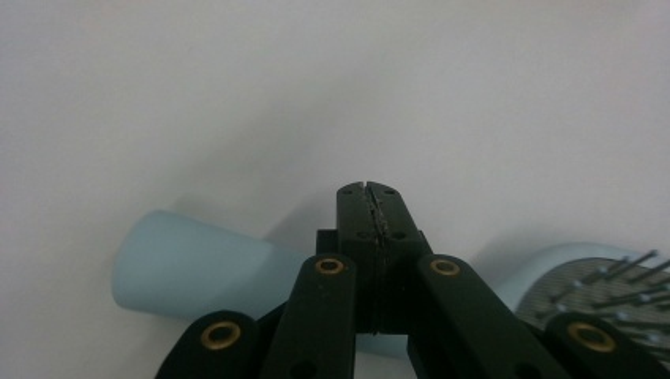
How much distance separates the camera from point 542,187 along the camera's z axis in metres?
0.13

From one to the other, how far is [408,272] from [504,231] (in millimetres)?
67

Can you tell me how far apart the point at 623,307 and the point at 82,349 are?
17.6cm

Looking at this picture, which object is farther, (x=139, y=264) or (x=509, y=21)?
(x=509, y=21)

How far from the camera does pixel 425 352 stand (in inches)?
2.72

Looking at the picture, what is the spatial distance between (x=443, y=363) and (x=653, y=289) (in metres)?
0.11

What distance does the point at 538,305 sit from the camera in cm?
10.3

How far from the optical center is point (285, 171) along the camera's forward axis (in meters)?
0.13

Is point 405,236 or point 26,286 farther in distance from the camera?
point 26,286

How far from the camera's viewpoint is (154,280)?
119 millimetres

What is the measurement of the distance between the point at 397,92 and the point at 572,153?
2.92 inches

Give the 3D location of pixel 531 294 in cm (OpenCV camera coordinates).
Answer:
(6.7, 3.6, 11.7)

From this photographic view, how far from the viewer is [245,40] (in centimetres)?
15.5

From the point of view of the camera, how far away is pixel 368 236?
3.13 inches

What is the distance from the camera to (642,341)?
0.09 m

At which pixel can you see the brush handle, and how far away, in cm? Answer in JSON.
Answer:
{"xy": [182, 264], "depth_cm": 12.0}

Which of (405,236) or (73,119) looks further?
(73,119)

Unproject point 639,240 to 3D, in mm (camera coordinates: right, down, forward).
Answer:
(111, 19, 124)
